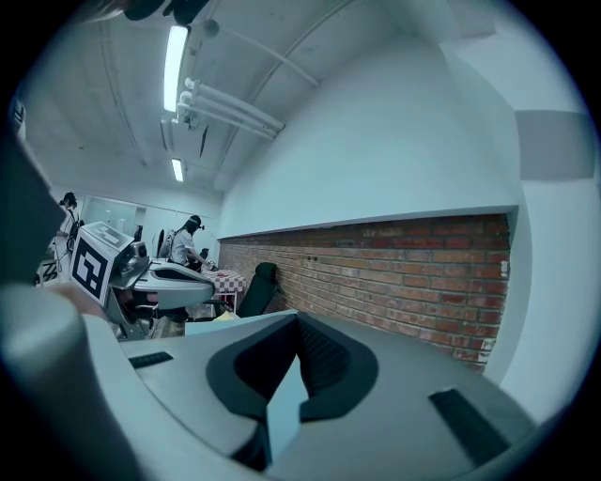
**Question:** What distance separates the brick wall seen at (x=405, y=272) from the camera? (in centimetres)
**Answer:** 55.9

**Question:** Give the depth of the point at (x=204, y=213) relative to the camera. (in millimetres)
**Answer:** 3976

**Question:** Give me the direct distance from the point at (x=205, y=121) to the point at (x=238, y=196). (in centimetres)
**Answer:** 141.9

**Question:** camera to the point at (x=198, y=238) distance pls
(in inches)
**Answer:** 153.1

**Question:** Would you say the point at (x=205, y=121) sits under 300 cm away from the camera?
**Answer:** Yes

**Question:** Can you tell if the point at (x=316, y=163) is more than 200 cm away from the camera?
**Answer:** No

